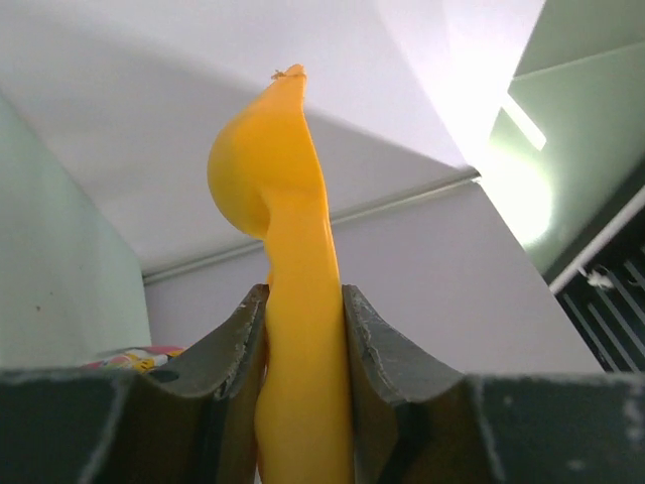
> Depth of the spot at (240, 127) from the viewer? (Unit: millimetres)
171 mm
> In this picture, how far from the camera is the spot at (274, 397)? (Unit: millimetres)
102 mm
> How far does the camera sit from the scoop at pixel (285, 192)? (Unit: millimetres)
159 mm
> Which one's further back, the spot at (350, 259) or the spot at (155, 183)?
the spot at (350, 259)
